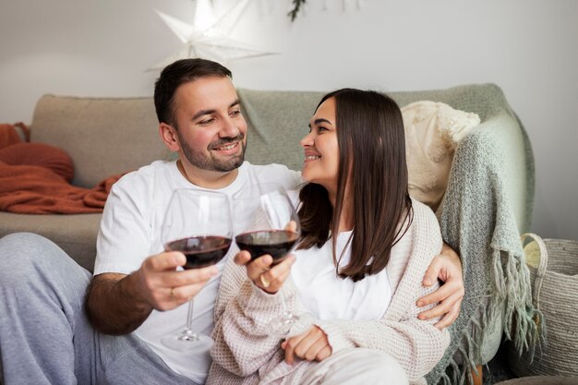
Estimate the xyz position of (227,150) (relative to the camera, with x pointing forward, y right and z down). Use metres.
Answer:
(1.41, -0.16, -0.11)

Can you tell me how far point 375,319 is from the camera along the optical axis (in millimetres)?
1175

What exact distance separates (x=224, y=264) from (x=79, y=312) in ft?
1.08

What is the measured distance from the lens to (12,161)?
106 inches

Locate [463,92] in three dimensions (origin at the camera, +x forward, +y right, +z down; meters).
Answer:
(2.04, 0.67, -0.38)

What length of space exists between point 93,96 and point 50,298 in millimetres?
2496

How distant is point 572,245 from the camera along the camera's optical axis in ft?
6.39

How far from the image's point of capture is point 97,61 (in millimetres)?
3279

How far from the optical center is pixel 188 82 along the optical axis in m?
1.45

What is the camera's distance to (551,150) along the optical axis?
7.55 ft

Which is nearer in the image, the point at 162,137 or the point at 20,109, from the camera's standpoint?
the point at 162,137

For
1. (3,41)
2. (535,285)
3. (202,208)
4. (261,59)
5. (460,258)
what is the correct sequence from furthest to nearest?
(3,41), (261,59), (535,285), (460,258), (202,208)

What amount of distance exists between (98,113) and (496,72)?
1.99 metres

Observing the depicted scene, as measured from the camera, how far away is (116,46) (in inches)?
126

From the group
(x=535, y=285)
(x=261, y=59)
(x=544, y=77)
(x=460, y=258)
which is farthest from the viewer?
(x=261, y=59)

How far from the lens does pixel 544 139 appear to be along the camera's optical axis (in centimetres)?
230

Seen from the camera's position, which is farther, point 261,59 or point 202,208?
point 261,59

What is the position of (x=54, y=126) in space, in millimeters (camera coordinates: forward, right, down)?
(2926, -1280, -362)

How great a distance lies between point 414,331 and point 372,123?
0.49m

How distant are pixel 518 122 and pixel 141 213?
5.11ft

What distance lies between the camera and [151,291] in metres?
0.81

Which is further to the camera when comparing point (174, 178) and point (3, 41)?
point (3, 41)

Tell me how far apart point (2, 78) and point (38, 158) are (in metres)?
1.21
